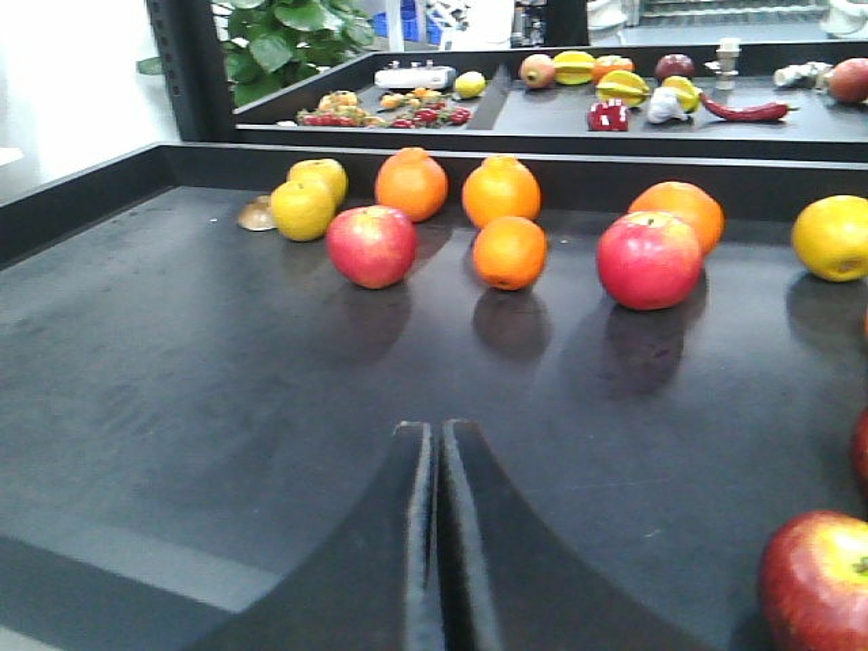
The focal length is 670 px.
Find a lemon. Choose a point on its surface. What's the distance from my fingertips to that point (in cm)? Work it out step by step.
Where the fingertips would meet: pixel (431, 471), depth: about 12.0 cm
Lemon: pixel (303, 204), depth: about 85.5 cm
Forward = object depth - fingertip depth = 85.5 - 12.0 = 73.5 cm
Right of the fingertips: about -16.3 cm
Down from the fingertips: about -15.8 cm
Total distance = sqrt(forward^2 + right^2 + down^2) = sqrt(73.5^2 + (-16.3)^2 + (-15.8)^2) = 76.9 cm
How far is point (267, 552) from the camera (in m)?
0.43
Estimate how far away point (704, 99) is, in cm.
122.0
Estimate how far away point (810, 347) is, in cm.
58.7
